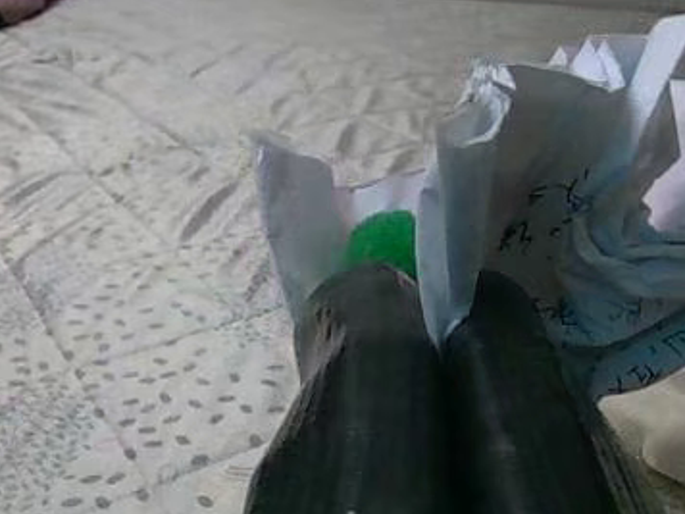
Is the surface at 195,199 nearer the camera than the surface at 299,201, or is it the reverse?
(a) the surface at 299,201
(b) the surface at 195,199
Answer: a
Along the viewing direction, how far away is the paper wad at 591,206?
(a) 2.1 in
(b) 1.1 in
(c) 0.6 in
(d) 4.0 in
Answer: d
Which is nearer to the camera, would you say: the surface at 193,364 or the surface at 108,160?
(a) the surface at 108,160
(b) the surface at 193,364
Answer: b
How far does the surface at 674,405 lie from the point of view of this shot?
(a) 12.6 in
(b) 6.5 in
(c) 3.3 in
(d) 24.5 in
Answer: a
